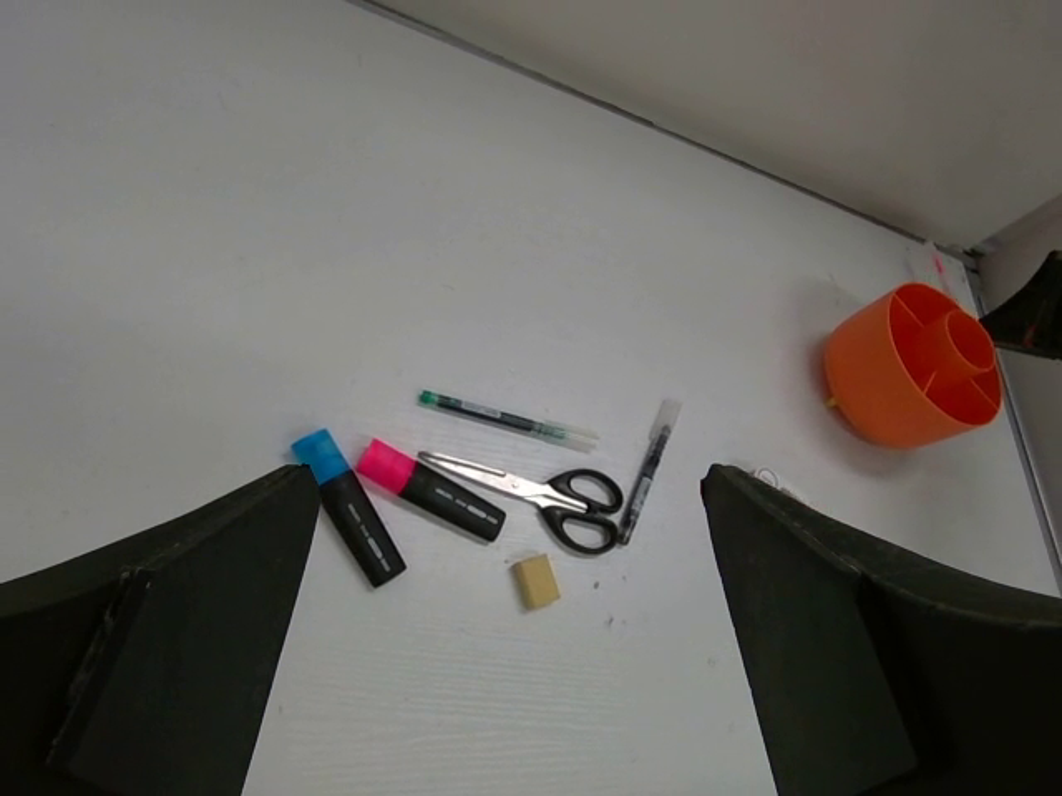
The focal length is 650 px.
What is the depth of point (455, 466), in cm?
45.3
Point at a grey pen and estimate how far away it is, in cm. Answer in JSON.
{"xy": [669, 410], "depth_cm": 55.5}
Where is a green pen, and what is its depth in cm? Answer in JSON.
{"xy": [573, 438], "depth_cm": 50.0}
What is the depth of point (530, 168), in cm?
59.6
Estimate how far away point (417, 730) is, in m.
0.38
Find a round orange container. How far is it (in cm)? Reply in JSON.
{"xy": [913, 373], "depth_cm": 58.9}
